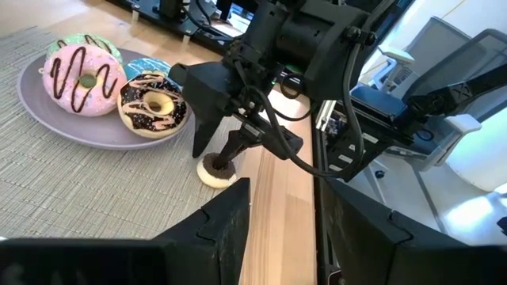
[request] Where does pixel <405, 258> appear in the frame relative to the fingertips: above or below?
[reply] below
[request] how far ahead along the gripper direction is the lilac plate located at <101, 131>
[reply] 19.3 centimeters
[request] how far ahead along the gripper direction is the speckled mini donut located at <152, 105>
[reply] 22.0 centimeters
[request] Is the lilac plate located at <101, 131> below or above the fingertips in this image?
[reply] above
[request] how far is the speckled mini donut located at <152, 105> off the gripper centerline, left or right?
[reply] left by 14.0 centimeters
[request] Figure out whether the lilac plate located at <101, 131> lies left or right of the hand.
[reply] left
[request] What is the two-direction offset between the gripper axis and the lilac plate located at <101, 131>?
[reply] left by 19.5 centimeters / down by 3.3 centimeters
